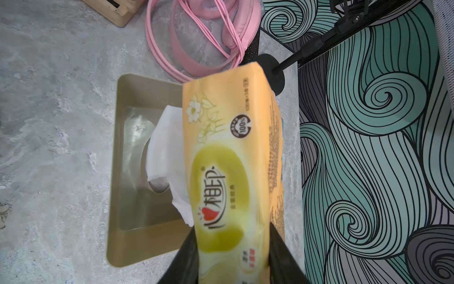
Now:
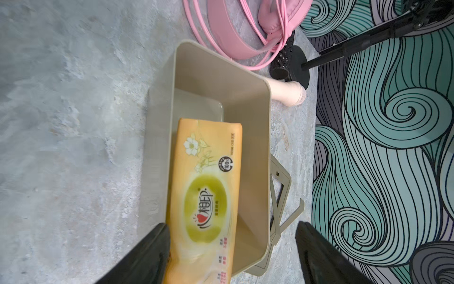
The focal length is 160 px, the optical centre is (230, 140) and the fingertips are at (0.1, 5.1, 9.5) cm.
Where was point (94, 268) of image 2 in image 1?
[83, 251]
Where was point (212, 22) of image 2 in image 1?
[174, 52]
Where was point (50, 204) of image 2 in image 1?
[49, 202]
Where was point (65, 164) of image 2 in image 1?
[59, 173]
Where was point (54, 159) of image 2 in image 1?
[51, 170]
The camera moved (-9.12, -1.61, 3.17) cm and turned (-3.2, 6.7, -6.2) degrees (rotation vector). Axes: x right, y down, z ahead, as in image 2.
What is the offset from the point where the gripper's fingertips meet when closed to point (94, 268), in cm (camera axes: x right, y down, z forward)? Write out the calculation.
Match in image 1: (83, 251)
Lens distortion: small
Without the rotation = (83, 251) rotated by (3.2, -6.7, 6.2) degrees = (38, 233)
Shift in x = 38 - 94 = -56 px
Pixels from centre = 38 - 230 = -192 px
Depth = (focal length * move right - pixels from centre * move ahead) / shift = (160 * (-9.12) - (-192) * 3.17) / (-56) = (-1459.2 - (-608.64)) / (-56) = -850.56 / (-56) = 15.2 cm
Right of the camera: about -13.1 cm
Down from the camera: about 11.4 cm
From the fingertips = (right, down, depth) - fingertips = (-13.1, 11.4, 15.2) - (0.1, 5.1, 9.5) = (-13.2, 6.3, 5.7) cm
Is that point where the fingertips would close? no
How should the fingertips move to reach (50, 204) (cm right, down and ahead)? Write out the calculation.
Match in image 1: (49, 202)
Lens distortion: small
Without the rotation = (49, 202) rotated by (3.2, -6.7, 6.2) degrees = (-3, 177)
Shift in x = -3 - 50 = -53 px
Pixels from centre = -3 - 230 = -233 px
Depth = (focal length * move right - pixels from centre * move ahead) / shift = (160 * (-9.12) - (-233) * 3.17) / (-53) = (-1459.2 - (-738.61)) / (-53) = -720.59 / (-53) = 13.6 cm
Right of the camera: about -15.5 cm
Down from the camera: about 5.1 cm
From the fingertips = (right, down, depth) - fingertips = (-15.5, 5.1, 13.6) - (0.1, 5.1, 9.5) = (-15.6, 0.0, 4.1) cm
Is that point where the fingertips would close? no
